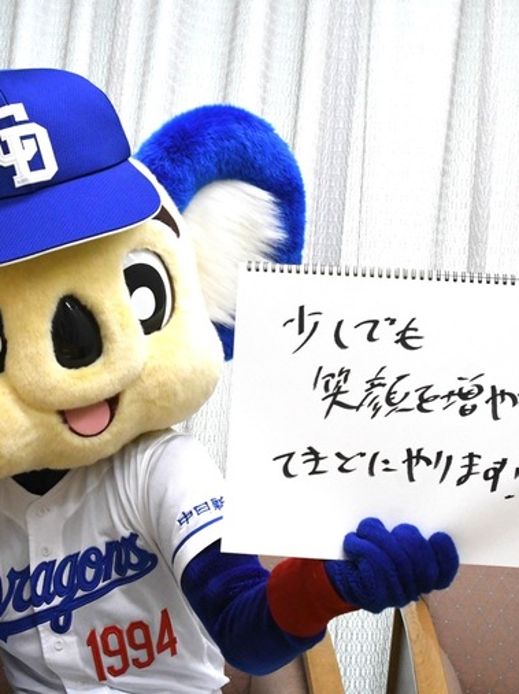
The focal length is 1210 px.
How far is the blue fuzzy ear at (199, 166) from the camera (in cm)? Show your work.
Edges: (135, 153), (305, 241)
Real size ≈ 25.7 cm
Size in the image = √((305 - 135)² + (241 - 153)²) = 191 px
Distance from the camera = focal length · real size / size in the image = 1210 · 25.7 / 191 = 162.8 cm
